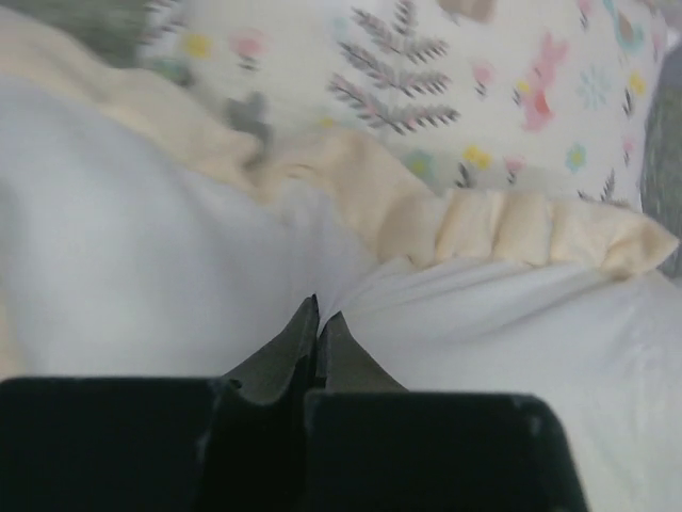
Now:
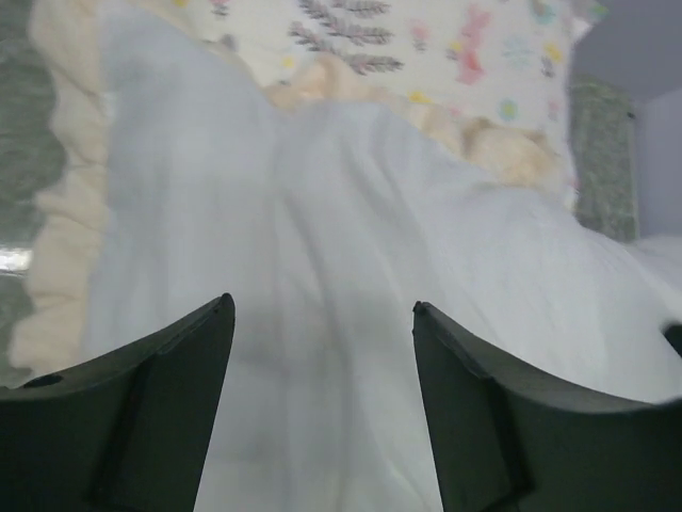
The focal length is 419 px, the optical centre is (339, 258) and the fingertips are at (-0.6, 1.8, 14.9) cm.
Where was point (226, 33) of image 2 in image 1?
[254, 91]
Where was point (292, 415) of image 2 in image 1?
out of view
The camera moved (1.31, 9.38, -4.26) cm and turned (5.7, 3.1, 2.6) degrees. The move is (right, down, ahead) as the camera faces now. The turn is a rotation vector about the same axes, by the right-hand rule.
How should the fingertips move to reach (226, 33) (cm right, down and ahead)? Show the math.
Same point in image 1: (254, 91)
Lens distortion: small
Corrected for the turn = (254, 91) rotated by (-5.7, -3.1, -2.6) degrees = (227, 140)
Shift in y = 140 - 33 = 107 px
Pixels from centre = 140 - 258 = -118 px
Depth = (focal length · move down - pixels from centre · move ahead) / shift = (419 · 9.38 - (-118) · (-4.26)) / 107 = (3930.22 - 502.68) / 107 = 3427.54 / 107 = 32.0 cm
Right of the camera ≈ -8.8 cm
Down from the camera ≈ -17.4 cm
Offset = (right, down, depth) - fingertips = (-8.8, -17.4, 32.0) - (-0.6, 1.8, 14.9) = (-8.2, -19.2, 17.1) cm
Between the fingers? no
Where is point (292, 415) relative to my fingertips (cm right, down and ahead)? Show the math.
Same point in image 1: out of view, so can't triangulate
Estimated depth ≈ 22.5 cm
Right of the camera = (x - centre x) · depth / focal length = (292 - 339) · 22.5 / 419 = -2.5 cm
Down from the camera = (y - centre y) · depth / focal length = (415 - 258) · 22.5 / 419 = 8.4 cm
Offset = (right, down, depth) - fingertips = (-2.5, 8.4, 22.5) - (-0.6, 1.8, 14.9) = (-1.9, 6.6, 7.6) cm
Between the fingers? no
